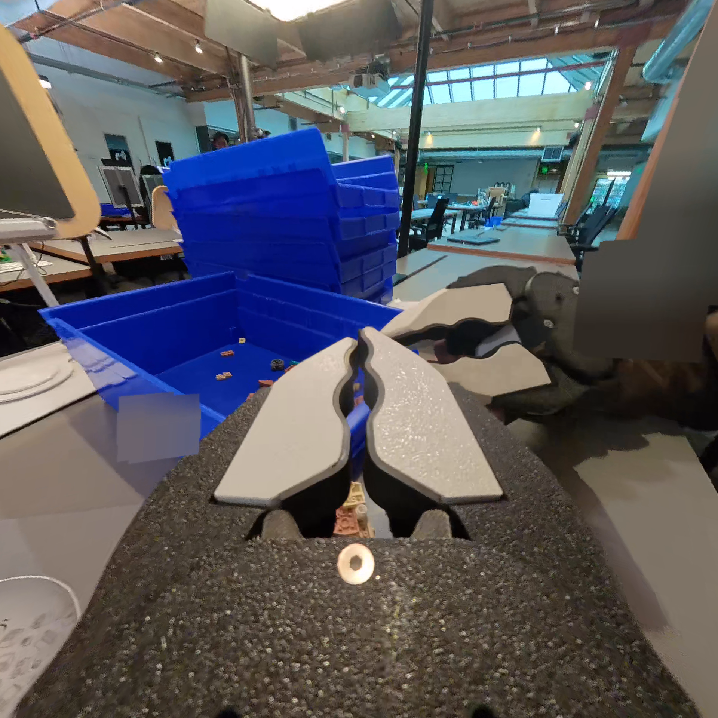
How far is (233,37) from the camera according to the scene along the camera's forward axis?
0.567m

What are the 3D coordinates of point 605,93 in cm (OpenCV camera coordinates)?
(338.4, -363.5, 412.7)

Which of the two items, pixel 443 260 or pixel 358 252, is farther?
pixel 443 260

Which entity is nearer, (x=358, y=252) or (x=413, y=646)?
(x=413, y=646)

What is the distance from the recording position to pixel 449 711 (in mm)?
36

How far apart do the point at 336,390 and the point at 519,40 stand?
6709 millimetres

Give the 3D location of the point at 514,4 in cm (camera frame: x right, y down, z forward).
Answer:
(211.3, -481.2, 408.7)

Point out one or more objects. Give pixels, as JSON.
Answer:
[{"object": "little black ring", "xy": [276, 364]}]

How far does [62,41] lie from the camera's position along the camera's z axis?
4.806 m

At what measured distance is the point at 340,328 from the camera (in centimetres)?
35.7

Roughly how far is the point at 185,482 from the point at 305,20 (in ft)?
2.954

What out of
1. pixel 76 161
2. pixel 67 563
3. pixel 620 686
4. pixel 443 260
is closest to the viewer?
pixel 620 686

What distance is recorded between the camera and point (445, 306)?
0.566 feet

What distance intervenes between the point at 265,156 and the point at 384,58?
6.312 m

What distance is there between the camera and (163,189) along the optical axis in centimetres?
156.9

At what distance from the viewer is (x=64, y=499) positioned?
8.78 inches

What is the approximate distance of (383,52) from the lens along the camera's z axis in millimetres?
4716

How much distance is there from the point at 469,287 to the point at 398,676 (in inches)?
6.95
